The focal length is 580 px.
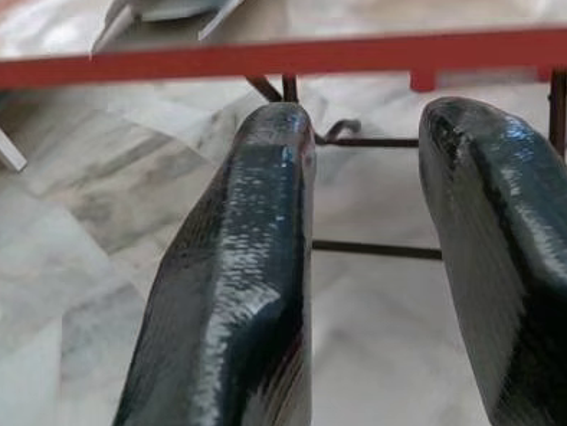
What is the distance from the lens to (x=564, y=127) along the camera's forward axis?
693 millimetres

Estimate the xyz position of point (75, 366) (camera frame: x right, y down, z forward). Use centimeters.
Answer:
(-37.5, 27.5, 110.0)

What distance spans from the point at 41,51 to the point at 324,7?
14.0cm

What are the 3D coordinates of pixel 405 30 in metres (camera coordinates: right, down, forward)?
(0.042, -0.063, 0.197)

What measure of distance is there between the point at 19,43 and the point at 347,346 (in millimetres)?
759

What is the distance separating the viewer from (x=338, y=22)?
0.213 metres

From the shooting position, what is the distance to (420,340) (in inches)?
36.03

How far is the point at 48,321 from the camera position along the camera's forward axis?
1.198 m

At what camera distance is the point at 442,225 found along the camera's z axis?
0.092 m

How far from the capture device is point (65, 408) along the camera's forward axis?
41.05 inches

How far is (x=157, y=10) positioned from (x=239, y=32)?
0.035m

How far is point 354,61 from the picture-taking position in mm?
207

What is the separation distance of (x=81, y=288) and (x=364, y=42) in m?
1.136

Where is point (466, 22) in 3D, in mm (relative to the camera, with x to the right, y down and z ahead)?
(62, -64, 189)

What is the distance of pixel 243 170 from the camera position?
72 millimetres

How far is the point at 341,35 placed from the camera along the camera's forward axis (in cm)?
20.6

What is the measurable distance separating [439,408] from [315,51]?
740 millimetres
